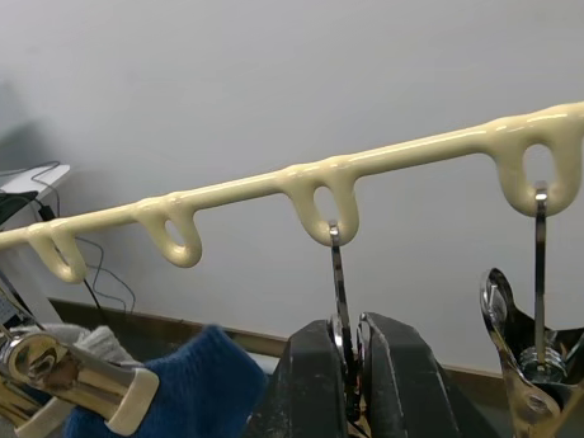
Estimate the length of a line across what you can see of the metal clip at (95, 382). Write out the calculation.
Actual size ≈ 4.3 cm
Opposite edges: (14, 339), (146, 409)
Apparent size = √((146 − 14)² + (409 − 339)²) = 149 px
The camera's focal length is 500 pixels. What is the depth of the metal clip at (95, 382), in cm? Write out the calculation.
Distance = focal length × actual size ÷ apparent size = 500 × 4.3 ÷ 149 = 14.4 cm
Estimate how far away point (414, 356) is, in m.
0.080
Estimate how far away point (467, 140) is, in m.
0.102
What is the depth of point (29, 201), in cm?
94.8
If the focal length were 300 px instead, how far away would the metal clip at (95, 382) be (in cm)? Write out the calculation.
Distance = focal length × actual size ÷ apparent size = 300 × 4.3 ÷ 149 = 8.7 cm
